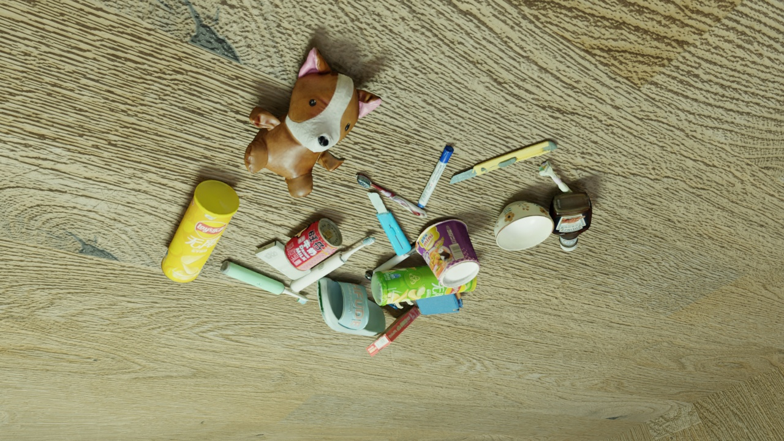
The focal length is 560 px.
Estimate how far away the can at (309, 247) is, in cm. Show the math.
Edges: (289, 261), (337, 226)
Actual span across the view ≈ 10.9 cm
Span in the image = √((337 - 289)² + (261 - 226)²) = 59 px
Distance = focal length · actual span / span in the image = 560 · 10.9 / 59 = 103.5 cm
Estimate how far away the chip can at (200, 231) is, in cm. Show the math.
Edges: (224, 182), (174, 281)
Actual span across the view ≈ 18.7 cm
Span in the image = √((224 - 174)² + (281 - 182)²) = 111 px
Distance = focal length · actual span / span in the image = 560 · 18.7 / 111 = 94.3 cm
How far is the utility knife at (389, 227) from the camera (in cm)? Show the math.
Edges: (373, 191), (405, 253)
Actual span across the view ≈ 13.2 cm
Span in the image = √((405 - 373)² + (253 - 191)²) = 70 px
Distance = focal length · actual span / span in the image = 560 · 13.2 / 70 = 105.6 cm
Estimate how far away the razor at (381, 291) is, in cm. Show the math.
Edges: (382, 271), (382, 306)
Actual span across the view ≈ 7.7 cm
Span in the image = 306 - 271 = 35 px
Distance = focal length · actual span / span in the image = 560 · 7.7 / 35 = 123.2 cm
